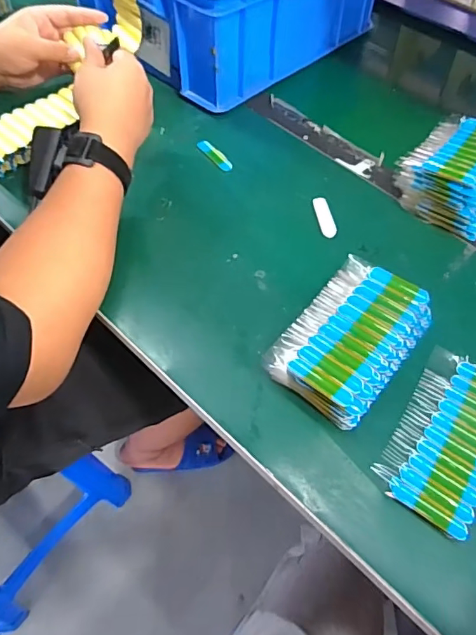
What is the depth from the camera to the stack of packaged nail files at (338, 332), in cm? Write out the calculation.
Edges: (396, 275), (304, 400)
Physical span across the line of sight: about 14.1 cm
Span in pixels = sqrt((396 - 304)^2 + (400 - 275)^2) = 155 px
Focal length: about 480 px
Distance = focal length * physical span / span in pixels = 480 * 14.1 / 155 = 43.7 cm
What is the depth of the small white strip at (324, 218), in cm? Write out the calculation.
Edges: (315, 197), (332, 238)
Physical span across the line of sight: about 5.0 cm
Span in pixels = sqrt((332 - 315)^2 + (238 - 197)^2) = 44 px
Distance = focal length * physical span / span in pixels = 480 * 5.0 / 44 = 54.5 cm
